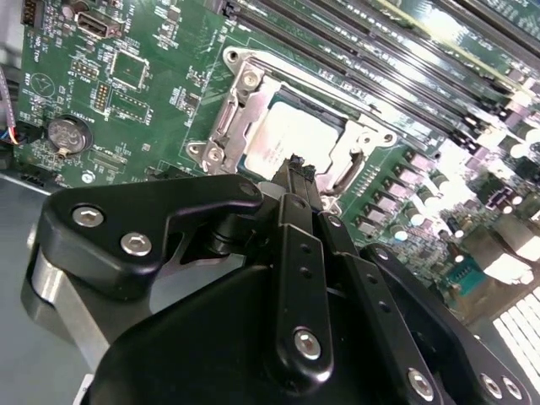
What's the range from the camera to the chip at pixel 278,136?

About 17.8 cm.

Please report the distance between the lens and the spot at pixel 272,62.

About 16.3 cm.

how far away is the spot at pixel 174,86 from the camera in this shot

About 17.3 cm.

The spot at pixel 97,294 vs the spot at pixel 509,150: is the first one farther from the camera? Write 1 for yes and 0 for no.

0

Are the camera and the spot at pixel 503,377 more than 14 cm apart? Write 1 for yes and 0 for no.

0

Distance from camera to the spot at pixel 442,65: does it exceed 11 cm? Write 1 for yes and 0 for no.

1

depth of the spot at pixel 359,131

About 17.7 cm.

